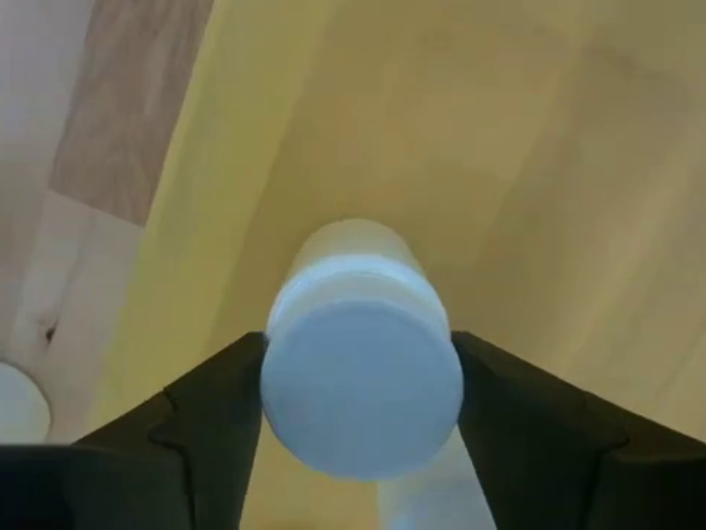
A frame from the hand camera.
<question>How far back from the lens is the spot at <652, 339>? Roughly is fine. Tell me briefly.</question>
<answer>Close to 6 inches.</answer>
<question>The spot at <309, 69> or the white pill bottle at pixel <356, 354>: which one is farther away from the camera? Answer in a sentence.</question>
<answer>The spot at <309, 69> is the more distant one.</answer>
<question>Quick one: depth of the spot at <542, 349>? Roughly is fine. Tell me briefly.</question>
<answer>Around 6 inches.</answer>
<question>Which of the spot at <150, 161> and the spot at <436, 329> is at the greater distance from the camera? Answer in a sentence.</question>
<answer>The spot at <150, 161> is the more distant one.</answer>
<question>At what distance from the camera does the spot at <671, 255> appear? Roughly is fine. Answer in a sentence.</question>
<answer>The depth is 6 inches.</answer>
<question>what is distance of the spot at <83, 62> to the camera
Roughly is fine. Answer in a sentence.</question>
<answer>The camera is 5 inches from the spot at <83, 62>.</answer>
